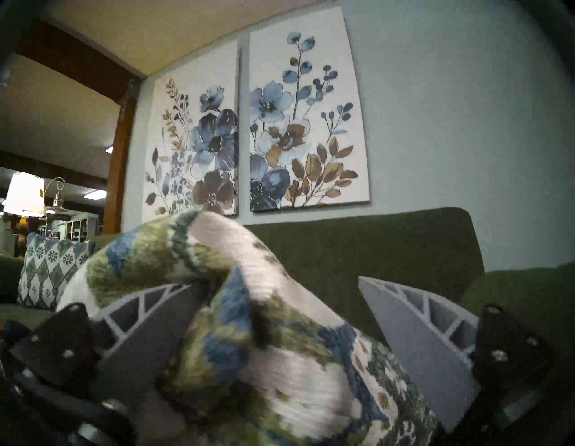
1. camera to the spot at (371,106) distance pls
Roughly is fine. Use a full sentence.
The distance from the camera to the spot at (371,106) is 1.03 m.
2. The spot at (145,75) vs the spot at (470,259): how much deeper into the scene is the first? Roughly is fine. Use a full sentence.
The difference in camera distance, the spot at (145,75) minus the spot at (470,259), is 1.26 m.
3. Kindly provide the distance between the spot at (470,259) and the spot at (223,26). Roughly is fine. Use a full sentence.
A straight line from the spot at (470,259) to the spot at (223,26) would be 2.01 m long.
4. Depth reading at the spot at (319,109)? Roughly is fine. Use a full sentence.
From where the picture was taken, the spot at (319,109) is about 1.09 m away.
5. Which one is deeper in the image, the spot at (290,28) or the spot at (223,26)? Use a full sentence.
Ranking the spot at (223,26) and the spot at (290,28) by depth, the farther comes out as the spot at (223,26).
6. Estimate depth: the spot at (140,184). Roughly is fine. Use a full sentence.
From the viewpoint of this photo, the spot at (140,184) is 1.59 m away.
